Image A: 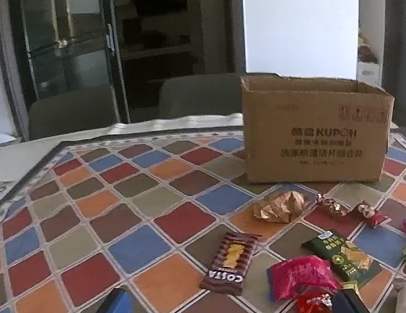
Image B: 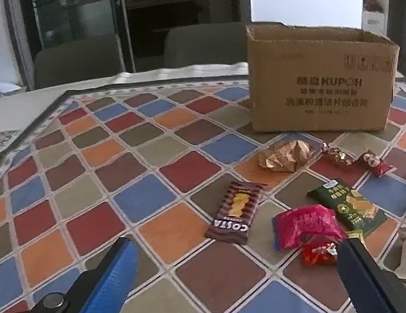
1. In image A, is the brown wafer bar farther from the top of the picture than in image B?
yes
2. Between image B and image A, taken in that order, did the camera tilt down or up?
up
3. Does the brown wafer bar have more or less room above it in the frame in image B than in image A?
less
